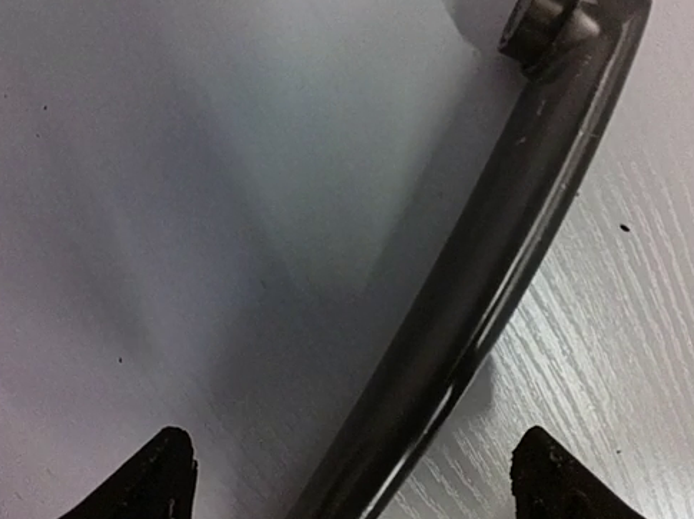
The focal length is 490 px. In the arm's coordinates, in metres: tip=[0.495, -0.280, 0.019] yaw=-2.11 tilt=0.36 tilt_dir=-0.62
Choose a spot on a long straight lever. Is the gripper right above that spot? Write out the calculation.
Long straight lever: at (478, 286)
Spot straight below the gripper: (359, 452)
Offset right in the image ~ 0.020 m
Offset up in the image ~ 0.038 m
Image right, in the arm's axes = (cos(yaw), sin(yaw)) = (cos(-2.11), sin(-2.11)) = (-0.513, -0.858)
Image up, in the arm's axes = (-sin(yaw), cos(yaw)) = (0.858, -0.513)
Move = offset right * image right + offset up * image up = 0.020 * (-0.513, -0.858) + 0.038 * (0.858, -0.513) = (0.022, -0.037) m
Goal = tip + move = (0.495, -0.280) + (0.022, -0.037) = (0.517, -0.317) m
Distance to move = sqrt(0.022**2 + (-0.037)**2) = 0.043 m
Lined up (within 0.02 m)? 0.043 >= 0.02, so no
